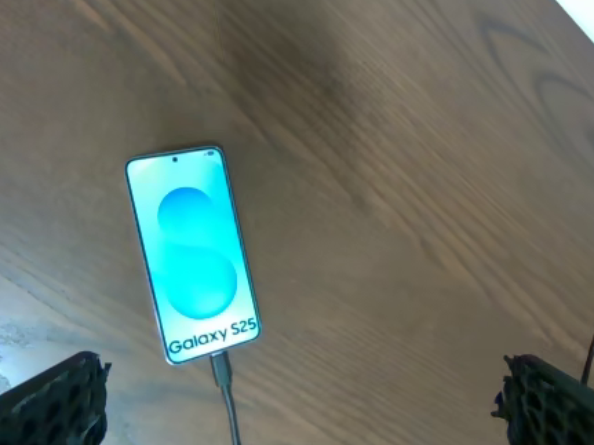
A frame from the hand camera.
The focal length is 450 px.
Prompt: Out of the point at (392, 99) and the point at (68, 29), which is closer in?
A: the point at (68, 29) B: the point at (392, 99)
Response: A: the point at (68, 29)

Prompt: Tell me the distance from the viewpoint to the point at (510, 280).
A: 98.7 cm B: 9.5 cm C: 20.7 cm D: 45.2 cm
Response: D: 45.2 cm

Prompt: What's the depth to the phone at (195, 255)?
A: 31.5 cm B: 19.6 cm C: 12.2 cm
Response: A: 31.5 cm

